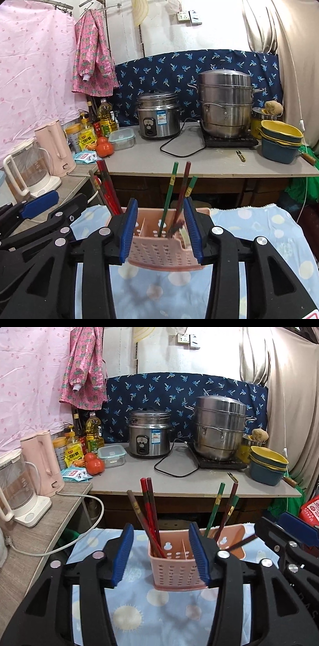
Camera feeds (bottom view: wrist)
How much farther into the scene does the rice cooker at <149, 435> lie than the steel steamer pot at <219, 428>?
11.8 centimetres
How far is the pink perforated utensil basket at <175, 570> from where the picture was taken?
23.4 centimetres
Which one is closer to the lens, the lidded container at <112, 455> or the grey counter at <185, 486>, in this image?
the grey counter
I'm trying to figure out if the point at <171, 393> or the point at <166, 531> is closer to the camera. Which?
the point at <166, 531>
